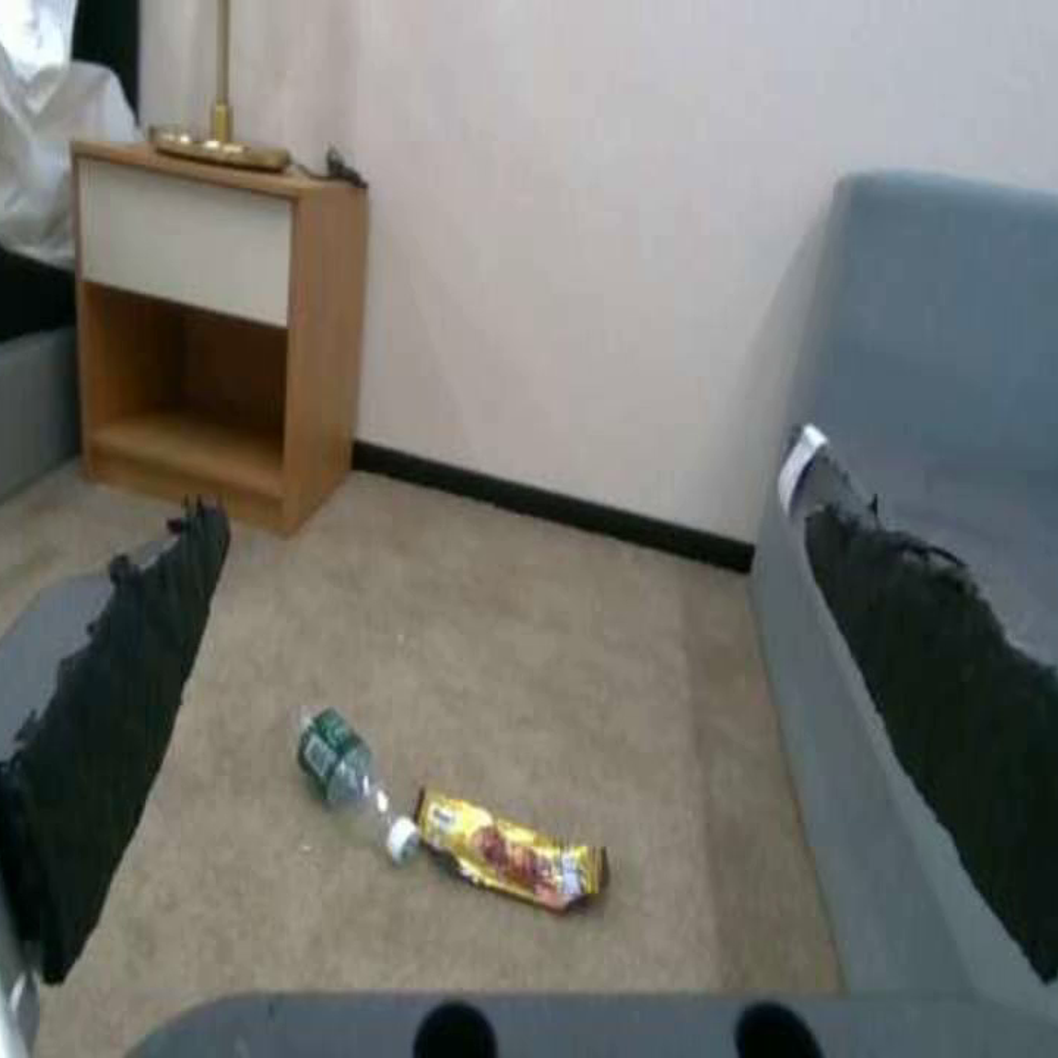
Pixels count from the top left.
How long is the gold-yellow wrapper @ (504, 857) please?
19.8 cm
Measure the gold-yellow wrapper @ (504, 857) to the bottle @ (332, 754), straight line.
19.8 cm
